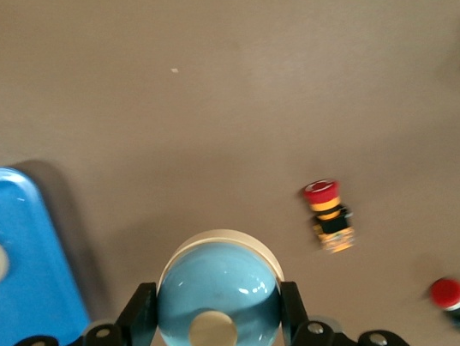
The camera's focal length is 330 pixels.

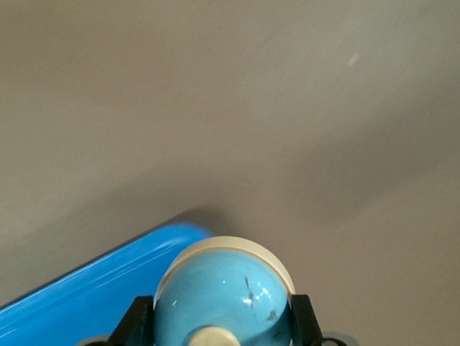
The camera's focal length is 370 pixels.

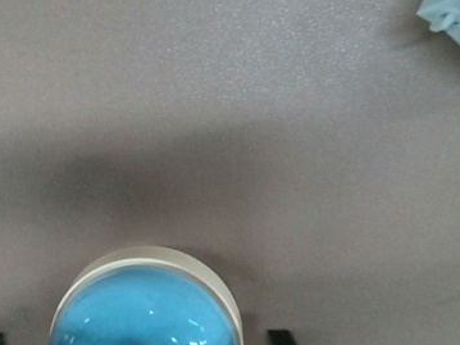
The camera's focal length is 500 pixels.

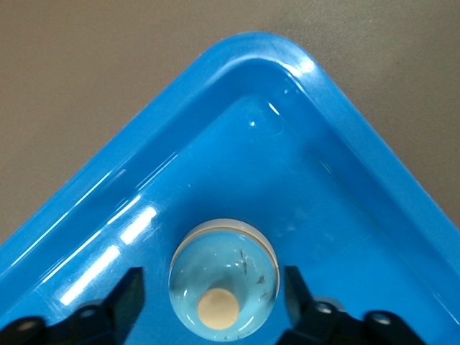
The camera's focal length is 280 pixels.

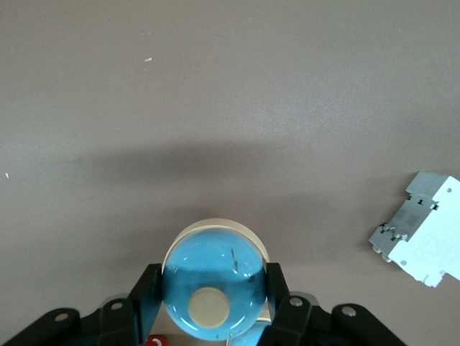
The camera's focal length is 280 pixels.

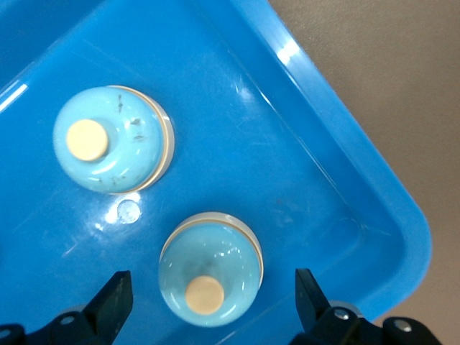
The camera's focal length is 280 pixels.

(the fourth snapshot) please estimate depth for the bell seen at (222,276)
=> 0.13 meters
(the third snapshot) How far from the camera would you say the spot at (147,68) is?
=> 0.15 meters
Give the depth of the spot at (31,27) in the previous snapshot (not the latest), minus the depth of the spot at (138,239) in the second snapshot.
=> -0.09 meters
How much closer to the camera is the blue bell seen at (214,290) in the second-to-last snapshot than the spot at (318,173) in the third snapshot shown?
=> 0.03 meters
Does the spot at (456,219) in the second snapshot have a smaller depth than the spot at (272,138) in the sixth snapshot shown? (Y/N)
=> N
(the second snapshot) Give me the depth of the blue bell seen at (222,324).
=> 0.13 meters
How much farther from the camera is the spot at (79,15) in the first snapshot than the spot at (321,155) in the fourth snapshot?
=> 0.19 meters
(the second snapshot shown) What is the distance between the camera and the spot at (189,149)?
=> 0.31 meters
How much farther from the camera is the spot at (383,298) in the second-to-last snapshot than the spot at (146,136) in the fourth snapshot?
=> 0.11 meters
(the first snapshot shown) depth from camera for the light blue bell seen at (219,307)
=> 0.13 meters
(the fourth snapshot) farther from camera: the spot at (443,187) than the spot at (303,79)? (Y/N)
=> Y
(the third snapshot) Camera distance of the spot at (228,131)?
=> 0.16 meters
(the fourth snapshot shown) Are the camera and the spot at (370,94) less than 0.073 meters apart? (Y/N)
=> N
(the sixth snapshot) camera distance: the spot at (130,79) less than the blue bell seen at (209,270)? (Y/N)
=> N
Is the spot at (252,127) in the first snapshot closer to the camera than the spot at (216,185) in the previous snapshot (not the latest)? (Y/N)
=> N
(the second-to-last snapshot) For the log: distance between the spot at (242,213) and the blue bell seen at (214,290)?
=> 0.11 meters
